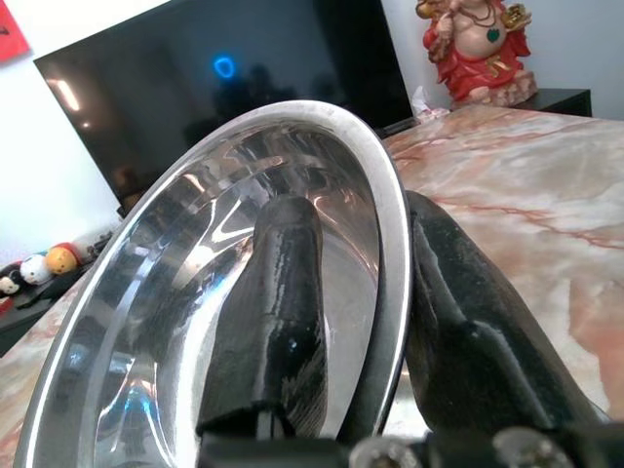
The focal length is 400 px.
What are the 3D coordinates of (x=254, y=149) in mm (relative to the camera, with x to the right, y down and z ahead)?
(-21, -30, 146)

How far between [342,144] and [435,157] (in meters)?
0.53

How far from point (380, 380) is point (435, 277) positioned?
0.02 meters

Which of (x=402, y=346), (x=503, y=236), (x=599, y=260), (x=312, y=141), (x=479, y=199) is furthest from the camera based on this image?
(x=479, y=199)

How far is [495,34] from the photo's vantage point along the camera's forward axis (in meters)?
1.18

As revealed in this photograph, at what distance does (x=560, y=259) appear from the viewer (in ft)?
0.95

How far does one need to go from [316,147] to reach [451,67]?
4.318 feet

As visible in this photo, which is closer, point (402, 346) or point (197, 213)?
point (402, 346)

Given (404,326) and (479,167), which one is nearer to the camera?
(404,326)

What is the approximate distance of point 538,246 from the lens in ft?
1.02

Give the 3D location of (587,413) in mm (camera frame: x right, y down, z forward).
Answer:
(43, 29, 61)

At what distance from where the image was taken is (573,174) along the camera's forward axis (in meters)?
0.39

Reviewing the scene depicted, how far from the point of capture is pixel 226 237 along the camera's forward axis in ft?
0.56

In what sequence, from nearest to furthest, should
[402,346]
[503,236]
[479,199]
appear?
[402,346]
[503,236]
[479,199]

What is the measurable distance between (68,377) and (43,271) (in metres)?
1.64

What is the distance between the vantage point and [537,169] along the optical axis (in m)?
0.43

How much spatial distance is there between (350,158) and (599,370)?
198mm

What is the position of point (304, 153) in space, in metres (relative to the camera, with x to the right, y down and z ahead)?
(-0.002, -0.025, 0.129)

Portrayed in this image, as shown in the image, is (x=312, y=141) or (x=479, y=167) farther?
(x=479, y=167)

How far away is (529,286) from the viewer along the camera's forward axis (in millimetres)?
277

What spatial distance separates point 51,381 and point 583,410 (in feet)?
0.52

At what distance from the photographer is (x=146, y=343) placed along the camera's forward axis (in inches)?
6.29

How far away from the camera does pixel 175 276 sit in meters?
0.17
